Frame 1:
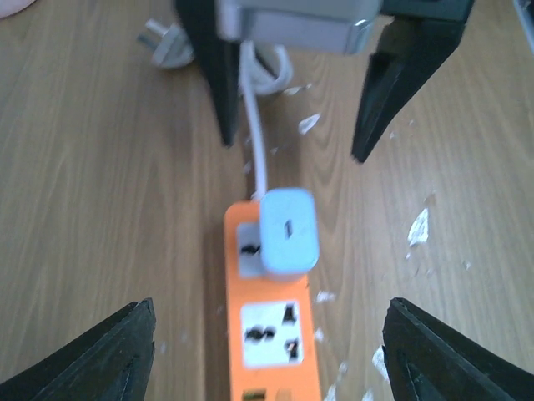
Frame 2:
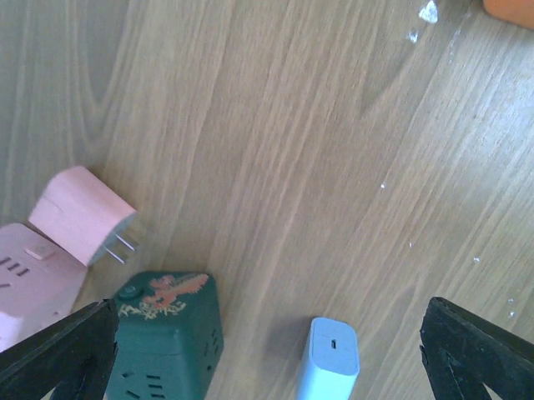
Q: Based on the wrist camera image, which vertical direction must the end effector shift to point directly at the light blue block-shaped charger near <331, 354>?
Down
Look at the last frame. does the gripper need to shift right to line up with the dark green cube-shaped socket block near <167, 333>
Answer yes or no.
No
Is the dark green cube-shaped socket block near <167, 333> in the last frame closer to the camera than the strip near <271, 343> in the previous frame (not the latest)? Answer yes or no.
Yes
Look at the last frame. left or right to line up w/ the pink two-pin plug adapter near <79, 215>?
Left
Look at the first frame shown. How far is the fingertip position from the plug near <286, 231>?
7.2 centimeters
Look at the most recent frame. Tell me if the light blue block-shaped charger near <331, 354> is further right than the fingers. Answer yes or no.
Yes
